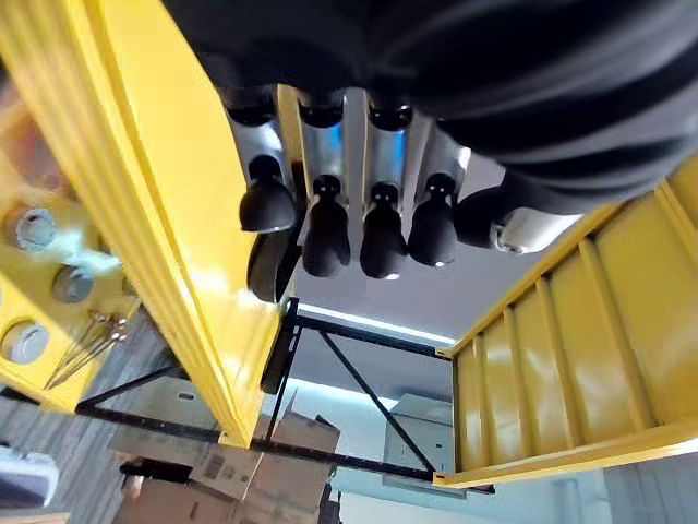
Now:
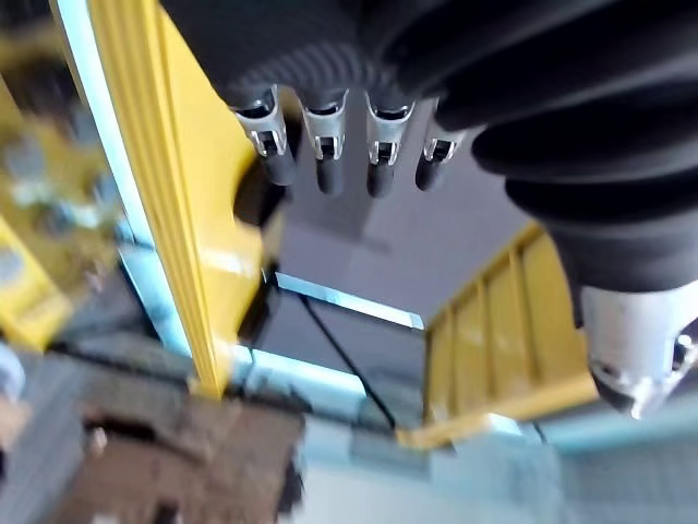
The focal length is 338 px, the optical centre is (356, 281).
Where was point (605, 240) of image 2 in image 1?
on the gripper
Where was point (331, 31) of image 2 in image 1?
on the gripper
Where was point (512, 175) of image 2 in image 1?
on the gripper
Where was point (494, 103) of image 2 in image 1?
on the gripper
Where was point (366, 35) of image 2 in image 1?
on the gripper
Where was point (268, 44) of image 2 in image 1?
on the gripper
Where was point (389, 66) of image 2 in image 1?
on the gripper
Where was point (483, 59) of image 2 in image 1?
on the gripper
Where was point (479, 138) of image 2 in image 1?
on the gripper
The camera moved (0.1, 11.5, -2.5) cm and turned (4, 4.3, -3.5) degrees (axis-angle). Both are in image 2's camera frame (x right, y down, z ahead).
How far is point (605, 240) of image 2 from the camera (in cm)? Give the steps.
Same point in image 1: it moves with the camera, so can't triangulate
Depth ≈ 7.8 cm
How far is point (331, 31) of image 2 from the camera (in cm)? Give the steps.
Same point in image 1: it moves with the camera, so can't triangulate
Depth ≈ 6.3 cm
